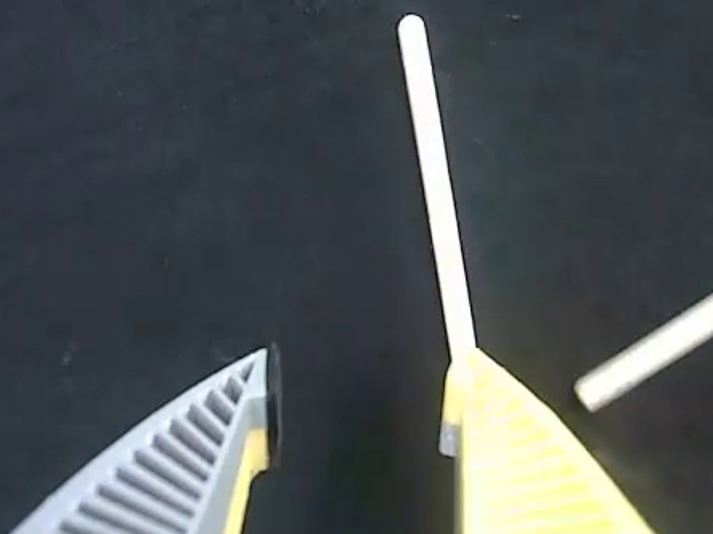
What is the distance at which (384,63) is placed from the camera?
0.167 m

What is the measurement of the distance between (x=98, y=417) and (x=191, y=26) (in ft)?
0.312

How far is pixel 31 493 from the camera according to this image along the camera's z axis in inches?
6.81

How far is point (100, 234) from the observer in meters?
0.166

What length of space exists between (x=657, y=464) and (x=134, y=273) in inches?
5.12

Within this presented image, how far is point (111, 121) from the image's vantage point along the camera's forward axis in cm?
16.5

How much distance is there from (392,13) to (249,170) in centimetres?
4.8

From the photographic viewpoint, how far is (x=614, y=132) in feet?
0.558

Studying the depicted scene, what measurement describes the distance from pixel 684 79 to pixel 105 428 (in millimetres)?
157

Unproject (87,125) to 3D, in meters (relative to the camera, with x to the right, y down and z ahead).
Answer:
(-0.062, -0.033, 0.165)

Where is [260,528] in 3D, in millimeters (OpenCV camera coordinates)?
(-23, 62, 173)

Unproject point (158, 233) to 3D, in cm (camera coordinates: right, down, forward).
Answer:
(-4.6, -0.8, 16.7)

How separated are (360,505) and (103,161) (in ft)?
0.332

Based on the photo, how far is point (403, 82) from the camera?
0.167m

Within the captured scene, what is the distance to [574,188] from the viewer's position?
6.71 inches

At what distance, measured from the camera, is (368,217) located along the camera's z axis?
0.168m

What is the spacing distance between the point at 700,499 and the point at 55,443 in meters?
0.153

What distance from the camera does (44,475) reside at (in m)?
0.173
